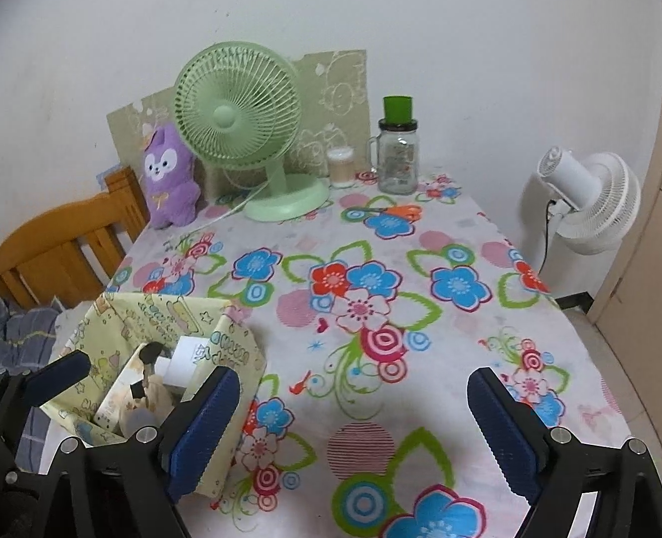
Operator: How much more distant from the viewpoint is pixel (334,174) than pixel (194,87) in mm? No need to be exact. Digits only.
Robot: 244
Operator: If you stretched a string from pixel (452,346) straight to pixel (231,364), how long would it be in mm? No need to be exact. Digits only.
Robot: 218
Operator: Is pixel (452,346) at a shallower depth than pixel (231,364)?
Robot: No.
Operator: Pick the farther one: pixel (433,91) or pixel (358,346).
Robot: pixel (433,91)
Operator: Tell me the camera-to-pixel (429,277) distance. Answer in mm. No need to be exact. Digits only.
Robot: 382
